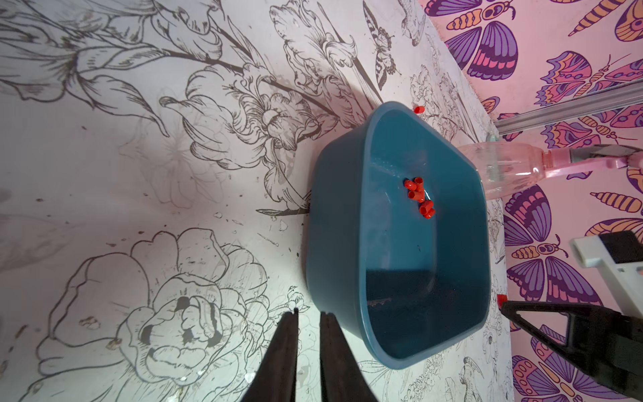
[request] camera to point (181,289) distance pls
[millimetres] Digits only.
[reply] 126
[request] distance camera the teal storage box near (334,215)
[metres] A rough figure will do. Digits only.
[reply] 0.15
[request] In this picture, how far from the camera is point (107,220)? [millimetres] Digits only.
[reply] 109
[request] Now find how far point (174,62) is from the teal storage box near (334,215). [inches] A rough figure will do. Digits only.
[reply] 5
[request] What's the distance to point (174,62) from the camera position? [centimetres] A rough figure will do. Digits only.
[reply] 13
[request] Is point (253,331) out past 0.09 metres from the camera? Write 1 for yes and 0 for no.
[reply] 1
